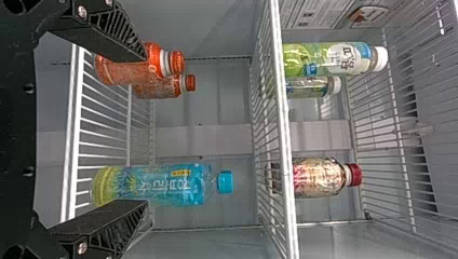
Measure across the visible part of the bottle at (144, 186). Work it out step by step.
Physical span ≈ 20.9 cm
Opposite edges: (92, 188), (232, 183)
Span in pixels = √((232 − 92)² + (188 − 183)²) = 140 px
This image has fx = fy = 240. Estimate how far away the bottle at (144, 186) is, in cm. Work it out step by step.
Depth = focal length × physical span / span in pixels = 240 × 20.9 / 140 = 35.8 cm
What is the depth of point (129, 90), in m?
0.48
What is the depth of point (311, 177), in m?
0.36
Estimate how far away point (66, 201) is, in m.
0.30
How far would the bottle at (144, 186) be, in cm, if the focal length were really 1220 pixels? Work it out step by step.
Depth = focal length × physical span / span in pixels = 1220 × 20.9 / 140 = 182.1 cm
